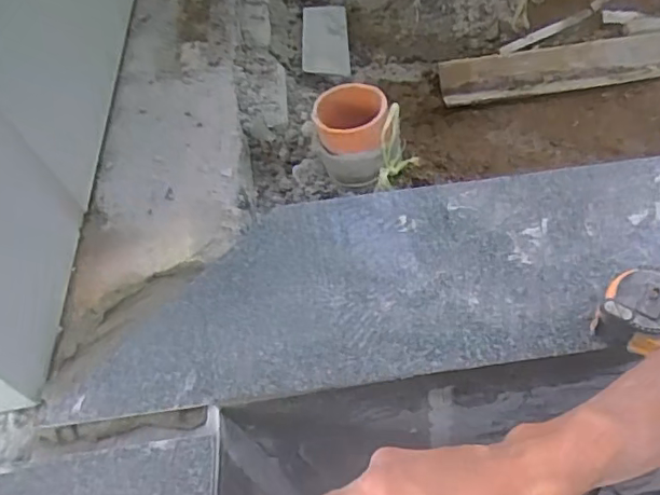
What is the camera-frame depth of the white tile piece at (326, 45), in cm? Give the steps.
Edge pixels: (326, 5), (326, 75)
Physical span across the view ≈ 11.1 cm
Span in the image = 75 - 5 = 70 px
Focal length ≈ 600 px
Depth = focal length * physical span / span in the image = 600 * 11.1 / 70 = 95.1 cm
